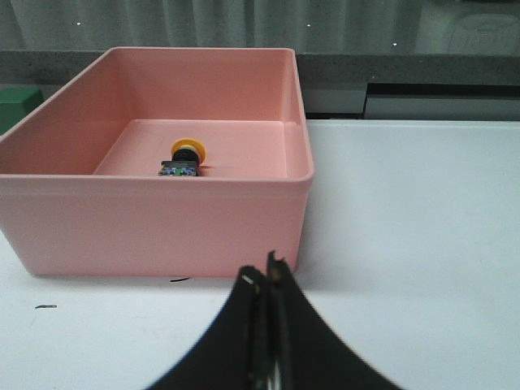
Direction to move the gripper sideways, away from the pink bin at (x=155, y=228): right.
Direction to move the gripper sideways, away from the button: right.
the depth move for the button to reach the pink bin at (x=155, y=228), relative to the camera, is closer
Sliding the button over to the pink bin at (x=155, y=228) would move it in the image in this vertical direction: down.
